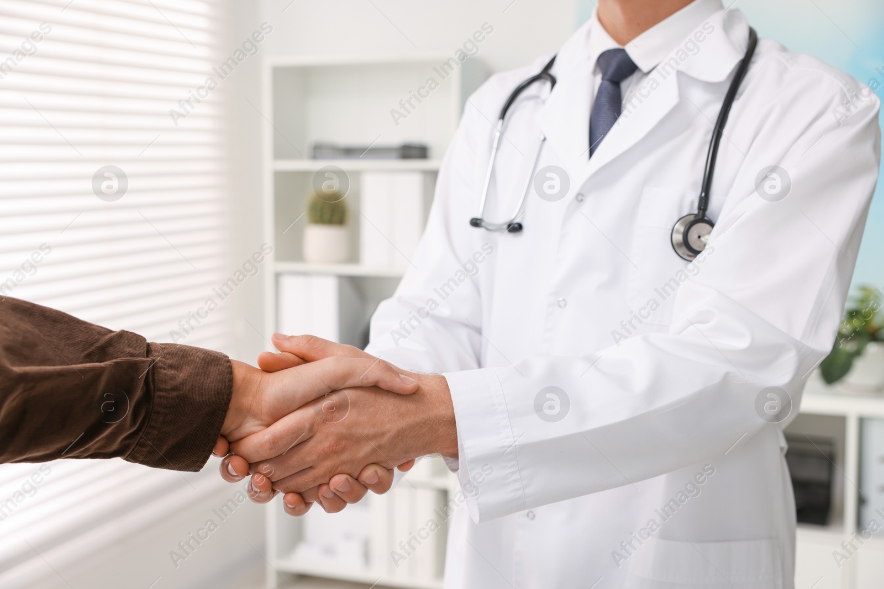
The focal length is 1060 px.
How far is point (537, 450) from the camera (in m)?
0.983
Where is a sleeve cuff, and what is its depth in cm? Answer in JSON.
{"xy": [484, 446], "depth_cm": 98.5}
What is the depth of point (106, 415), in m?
0.991
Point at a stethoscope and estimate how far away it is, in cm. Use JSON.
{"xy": [684, 226], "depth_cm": 111.0}
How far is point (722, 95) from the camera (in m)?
1.156
